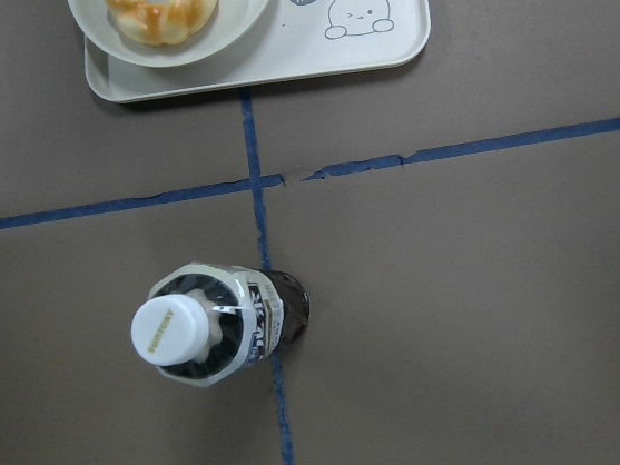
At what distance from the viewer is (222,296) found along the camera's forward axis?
25.6cm

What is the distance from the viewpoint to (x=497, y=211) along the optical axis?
412 millimetres

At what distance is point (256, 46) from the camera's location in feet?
1.499

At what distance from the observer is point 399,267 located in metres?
0.420

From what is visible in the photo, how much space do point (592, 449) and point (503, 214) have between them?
19.0 centimetres

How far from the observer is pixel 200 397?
43.4cm

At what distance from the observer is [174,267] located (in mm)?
450

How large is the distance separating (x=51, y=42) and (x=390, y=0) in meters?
0.319

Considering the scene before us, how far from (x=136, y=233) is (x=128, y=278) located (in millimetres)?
40

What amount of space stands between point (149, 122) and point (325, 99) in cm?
16.0

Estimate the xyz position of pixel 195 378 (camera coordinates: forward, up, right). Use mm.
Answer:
(260, -73, -57)

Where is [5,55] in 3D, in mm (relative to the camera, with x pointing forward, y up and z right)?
(499, 171, -293)

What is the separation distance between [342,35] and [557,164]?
21.1cm

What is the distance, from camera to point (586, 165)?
40.5cm

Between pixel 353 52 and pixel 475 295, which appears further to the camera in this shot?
pixel 353 52

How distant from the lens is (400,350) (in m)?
0.413

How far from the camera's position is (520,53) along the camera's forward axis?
422mm

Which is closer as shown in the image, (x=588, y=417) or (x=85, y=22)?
(x=588, y=417)

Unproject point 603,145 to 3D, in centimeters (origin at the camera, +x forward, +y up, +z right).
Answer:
(40.4, 7.0, 23.5)

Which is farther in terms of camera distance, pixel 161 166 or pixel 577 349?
pixel 161 166

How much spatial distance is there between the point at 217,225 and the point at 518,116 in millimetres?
268
